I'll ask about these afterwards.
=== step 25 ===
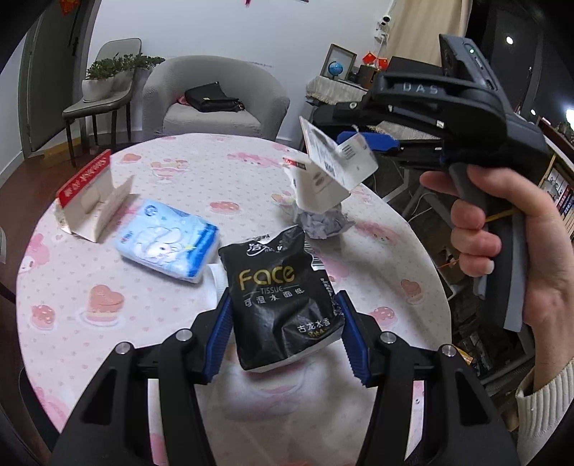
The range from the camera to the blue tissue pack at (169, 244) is 6 inches.
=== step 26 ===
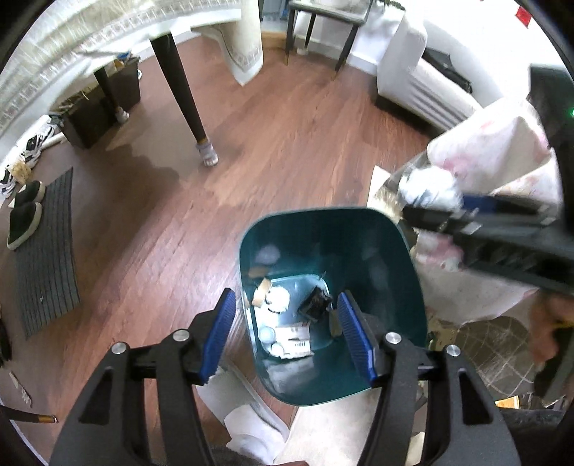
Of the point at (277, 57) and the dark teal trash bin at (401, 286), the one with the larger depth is the point at (277, 57).
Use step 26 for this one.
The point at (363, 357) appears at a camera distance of 3 inches.
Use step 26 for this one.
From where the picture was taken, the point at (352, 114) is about 34 inches away.
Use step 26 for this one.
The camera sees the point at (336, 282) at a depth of 19 inches.
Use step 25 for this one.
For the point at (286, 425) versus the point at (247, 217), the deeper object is the point at (247, 217).
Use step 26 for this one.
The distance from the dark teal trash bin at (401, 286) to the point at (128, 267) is 23 inches.
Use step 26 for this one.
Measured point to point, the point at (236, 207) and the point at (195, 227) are 5 inches apart.
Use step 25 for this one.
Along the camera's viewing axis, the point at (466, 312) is 32 inches out.
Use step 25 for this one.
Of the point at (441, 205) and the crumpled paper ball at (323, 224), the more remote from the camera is the point at (441, 205).
